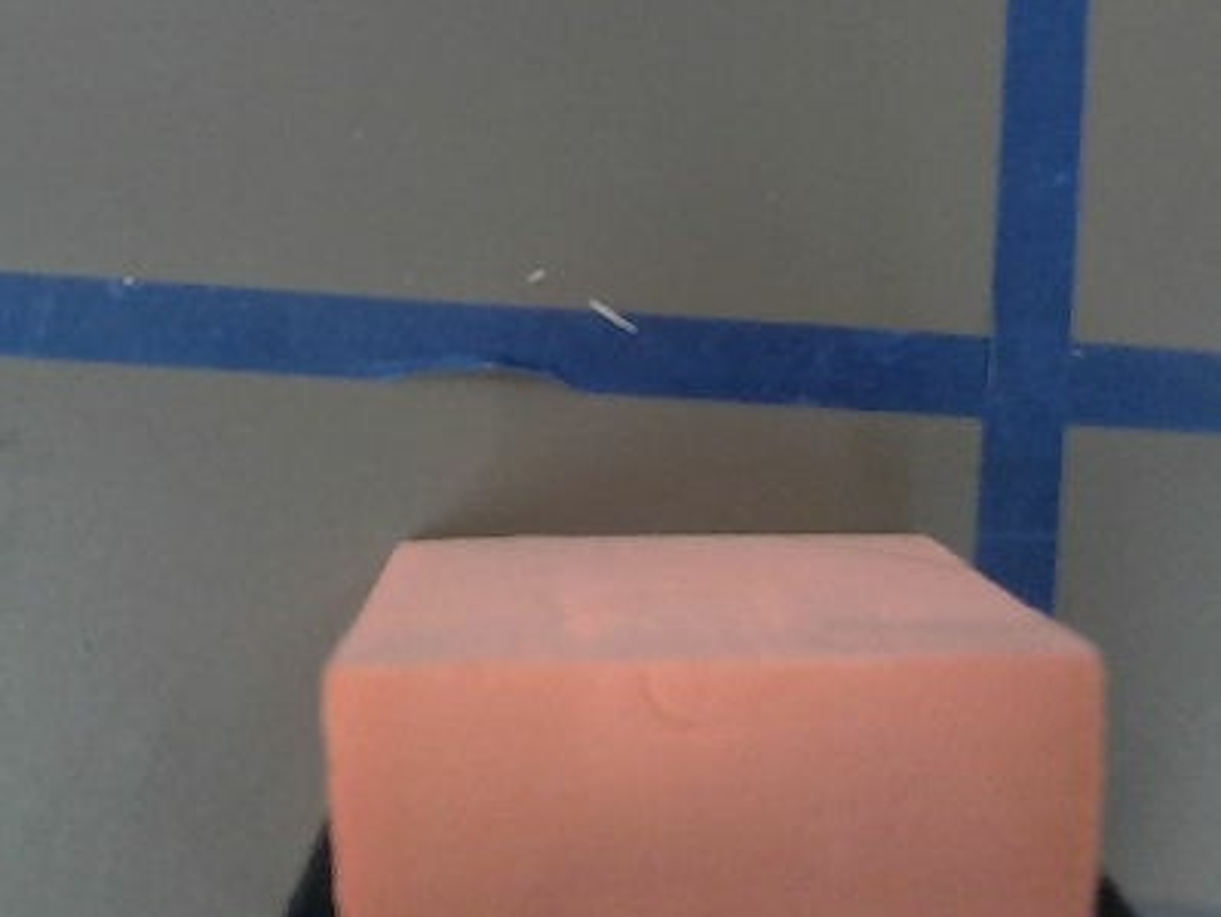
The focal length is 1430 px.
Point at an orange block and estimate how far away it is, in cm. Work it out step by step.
Pixel: (737, 786)
Edges: (329, 791), (1099, 791)
Size in pixels = 1099 − 329 = 770 px
Actual size ≈ 6.0 cm
Distance from the camera = focal length × actual size ÷ size in pixels = 1430 × 6.0 ÷ 770 = 11.1 cm
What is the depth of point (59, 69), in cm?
16.7
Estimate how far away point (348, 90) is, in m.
0.167
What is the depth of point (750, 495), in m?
0.169
